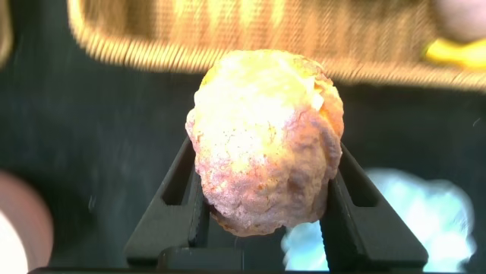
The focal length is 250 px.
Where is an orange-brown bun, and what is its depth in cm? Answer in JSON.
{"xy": [263, 141], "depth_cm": 7.3}
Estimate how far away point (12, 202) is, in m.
0.192
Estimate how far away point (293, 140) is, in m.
0.073
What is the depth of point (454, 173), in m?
0.257
